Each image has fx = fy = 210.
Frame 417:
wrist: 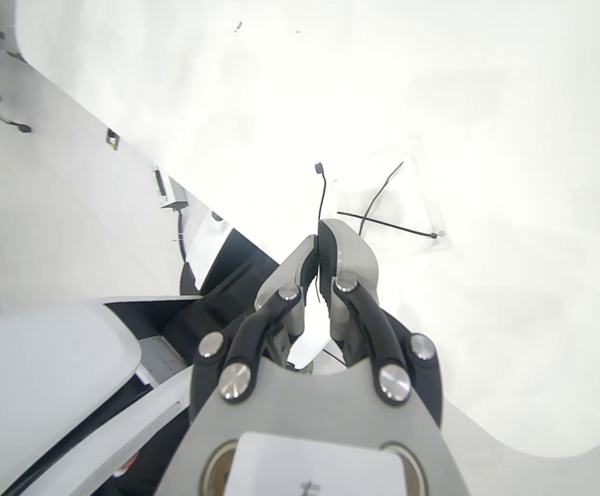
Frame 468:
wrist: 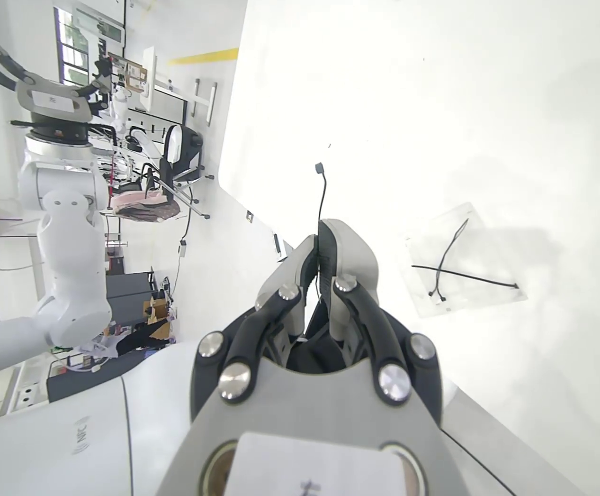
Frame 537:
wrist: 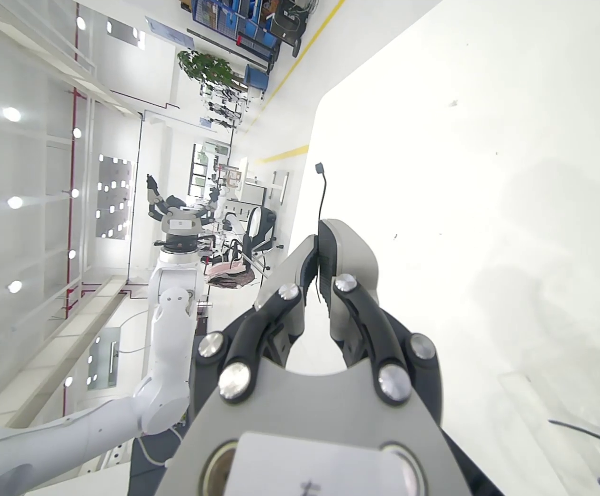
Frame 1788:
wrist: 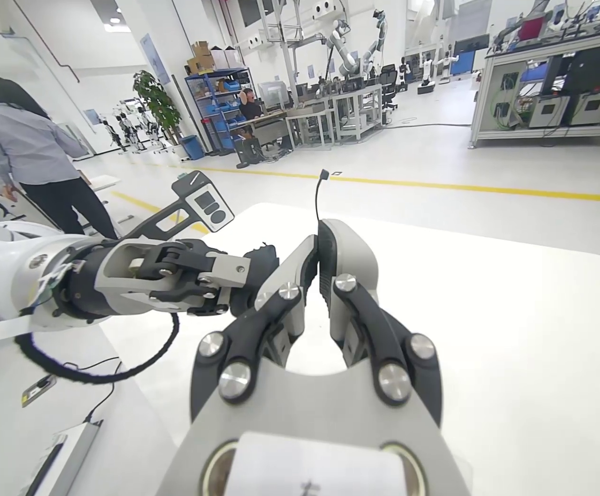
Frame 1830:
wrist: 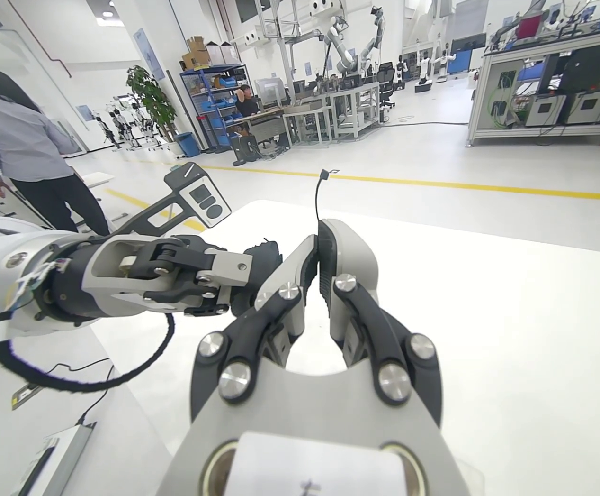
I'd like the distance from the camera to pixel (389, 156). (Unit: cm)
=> Roughly 273 centimetres from the viewpoint.
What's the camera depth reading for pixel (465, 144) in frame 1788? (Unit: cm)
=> Roughly 249 centimetres.
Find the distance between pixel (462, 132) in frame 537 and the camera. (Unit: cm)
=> Pixel (462, 132) in frame 537 sits about 25 centimetres away.
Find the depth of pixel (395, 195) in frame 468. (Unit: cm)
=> Pixel (395, 195) in frame 468 sits about 27 centimetres away.
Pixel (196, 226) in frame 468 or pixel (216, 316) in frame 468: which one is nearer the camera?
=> Pixel (216, 316) in frame 468, it seems.
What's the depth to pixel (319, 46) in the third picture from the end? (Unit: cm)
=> I'd estimate 231 centimetres.
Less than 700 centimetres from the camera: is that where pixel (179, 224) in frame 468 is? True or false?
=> True.
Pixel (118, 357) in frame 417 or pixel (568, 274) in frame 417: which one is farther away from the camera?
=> Pixel (118, 357) in frame 417, I'd say.
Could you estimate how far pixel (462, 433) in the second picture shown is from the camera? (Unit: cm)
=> About 80 centimetres.
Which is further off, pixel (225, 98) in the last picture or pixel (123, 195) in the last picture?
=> Pixel (225, 98) in the last picture.
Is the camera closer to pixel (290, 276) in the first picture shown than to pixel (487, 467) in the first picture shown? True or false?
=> True.
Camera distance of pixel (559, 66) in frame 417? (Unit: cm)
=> The depth is 13 centimetres.
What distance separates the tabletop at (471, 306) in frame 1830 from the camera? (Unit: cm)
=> The depth is 33 centimetres.
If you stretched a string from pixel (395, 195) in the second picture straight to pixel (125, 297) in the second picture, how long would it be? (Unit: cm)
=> Roughly 472 centimetres.
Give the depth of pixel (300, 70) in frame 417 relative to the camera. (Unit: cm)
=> Around 21 centimetres.
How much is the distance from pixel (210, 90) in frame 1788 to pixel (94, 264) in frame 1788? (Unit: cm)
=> About 542 centimetres.
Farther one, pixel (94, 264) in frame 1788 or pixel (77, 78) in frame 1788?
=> That's pixel (77, 78) in frame 1788.
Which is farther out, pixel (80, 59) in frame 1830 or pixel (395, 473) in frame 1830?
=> Pixel (80, 59) in frame 1830, it's more distant.
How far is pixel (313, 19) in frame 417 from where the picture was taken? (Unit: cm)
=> About 19 centimetres.
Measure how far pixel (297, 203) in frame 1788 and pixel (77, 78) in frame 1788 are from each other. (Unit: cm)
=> 671 centimetres or so.
